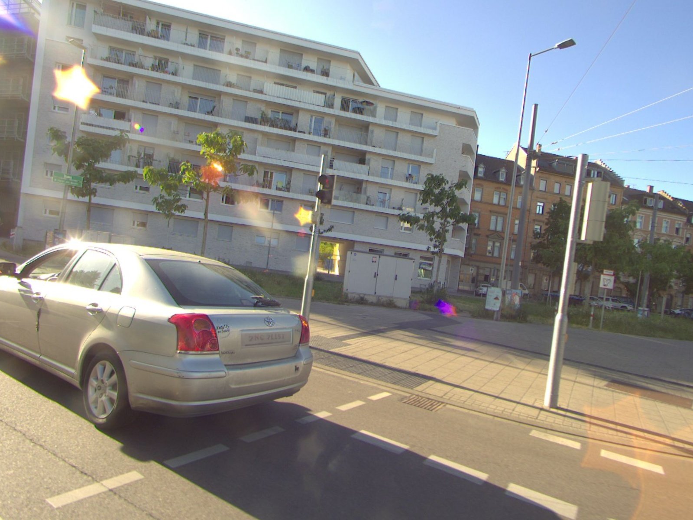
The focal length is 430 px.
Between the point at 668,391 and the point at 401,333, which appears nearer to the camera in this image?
the point at 668,391

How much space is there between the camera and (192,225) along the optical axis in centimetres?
4013

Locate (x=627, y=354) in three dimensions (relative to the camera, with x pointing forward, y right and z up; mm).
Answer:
(12094, 8109, -2623)

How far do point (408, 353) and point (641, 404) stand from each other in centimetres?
398

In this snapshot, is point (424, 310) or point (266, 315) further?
point (424, 310)

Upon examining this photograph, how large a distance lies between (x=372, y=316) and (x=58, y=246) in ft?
44.6

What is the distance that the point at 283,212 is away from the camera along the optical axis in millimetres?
41036

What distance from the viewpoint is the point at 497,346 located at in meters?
10.5

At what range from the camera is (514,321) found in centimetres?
1728

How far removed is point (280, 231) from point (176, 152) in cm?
1158

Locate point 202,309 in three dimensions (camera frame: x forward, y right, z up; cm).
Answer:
(324, -108, -36)

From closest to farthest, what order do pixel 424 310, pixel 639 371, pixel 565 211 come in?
pixel 639 371 < pixel 424 310 < pixel 565 211

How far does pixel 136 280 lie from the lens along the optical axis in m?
3.80

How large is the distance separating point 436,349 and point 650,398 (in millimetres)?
3891

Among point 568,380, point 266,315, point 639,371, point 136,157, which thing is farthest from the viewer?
point 136,157

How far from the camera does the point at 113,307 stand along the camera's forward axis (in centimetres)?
365

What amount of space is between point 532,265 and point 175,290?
66.9 meters

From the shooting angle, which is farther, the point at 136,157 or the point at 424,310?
the point at 136,157

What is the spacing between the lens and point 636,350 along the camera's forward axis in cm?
1336

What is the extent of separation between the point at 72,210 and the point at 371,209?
26.8 m

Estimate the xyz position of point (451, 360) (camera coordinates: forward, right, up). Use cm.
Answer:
(826, 205, -189)

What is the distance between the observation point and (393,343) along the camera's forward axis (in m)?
9.31

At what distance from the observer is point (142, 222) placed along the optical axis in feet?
129
